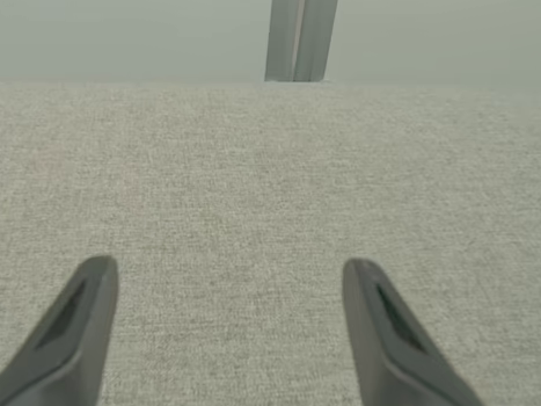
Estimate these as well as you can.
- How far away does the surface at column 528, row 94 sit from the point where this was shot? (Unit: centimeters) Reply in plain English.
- The z-distance from the camera to the surface at column 528, row 94 is 39.6cm.
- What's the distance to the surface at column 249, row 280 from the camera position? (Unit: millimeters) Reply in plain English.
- In camera coordinates, the surface at column 249, row 280 has a depth of 210mm.
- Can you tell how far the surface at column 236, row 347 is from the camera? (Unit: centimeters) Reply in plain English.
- The surface at column 236, row 347 has a depth from the camera of 18.4cm.
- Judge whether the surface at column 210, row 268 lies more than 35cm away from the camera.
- No
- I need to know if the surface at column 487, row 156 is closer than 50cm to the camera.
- Yes
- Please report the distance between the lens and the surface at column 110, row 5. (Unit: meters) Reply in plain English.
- From the lens, the surface at column 110, row 5 is about 0.639m away.
